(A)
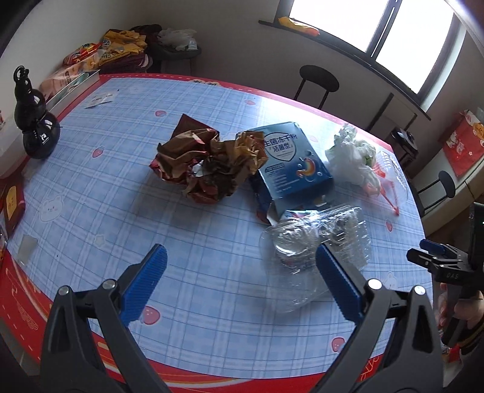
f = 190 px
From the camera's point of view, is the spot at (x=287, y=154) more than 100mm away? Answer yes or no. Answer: yes
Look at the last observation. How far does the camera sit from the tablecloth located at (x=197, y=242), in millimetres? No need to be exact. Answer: It's about 228mm away.
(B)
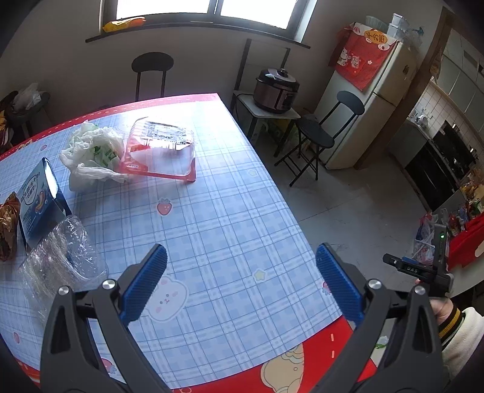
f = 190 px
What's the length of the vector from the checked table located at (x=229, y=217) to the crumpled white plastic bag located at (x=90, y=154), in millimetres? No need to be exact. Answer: ~258mm
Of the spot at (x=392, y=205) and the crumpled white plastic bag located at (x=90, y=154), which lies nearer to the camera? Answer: The closer one is the crumpled white plastic bag located at (x=90, y=154).
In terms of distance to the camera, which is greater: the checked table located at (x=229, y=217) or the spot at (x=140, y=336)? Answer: That would be the checked table located at (x=229, y=217).
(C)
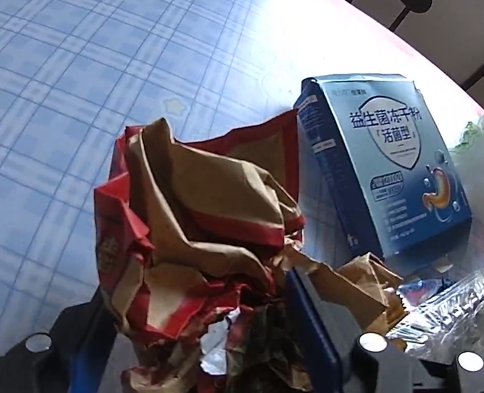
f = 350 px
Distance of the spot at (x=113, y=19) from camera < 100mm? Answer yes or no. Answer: no
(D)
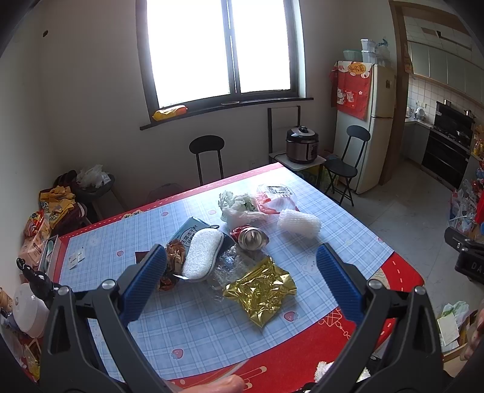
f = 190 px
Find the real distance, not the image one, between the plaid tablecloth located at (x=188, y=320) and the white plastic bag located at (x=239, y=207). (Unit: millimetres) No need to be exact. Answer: About 333mm apart.
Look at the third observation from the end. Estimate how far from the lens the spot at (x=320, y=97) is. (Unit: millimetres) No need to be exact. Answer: It's roughly 1601mm from the lens.
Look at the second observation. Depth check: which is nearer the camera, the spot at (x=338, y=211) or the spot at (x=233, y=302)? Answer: The spot at (x=233, y=302) is the nearer one.
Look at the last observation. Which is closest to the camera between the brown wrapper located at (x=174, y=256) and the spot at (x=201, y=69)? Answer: The brown wrapper located at (x=174, y=256) is closer to the camera.
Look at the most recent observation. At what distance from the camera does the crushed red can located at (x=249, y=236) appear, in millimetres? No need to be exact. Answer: The depth is 415mm.
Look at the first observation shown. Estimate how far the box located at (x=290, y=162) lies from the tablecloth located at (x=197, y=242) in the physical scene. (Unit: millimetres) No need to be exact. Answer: I'd say 186mm.
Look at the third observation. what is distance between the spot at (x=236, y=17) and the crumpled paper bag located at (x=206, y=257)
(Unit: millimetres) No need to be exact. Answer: Looks like 269mm.
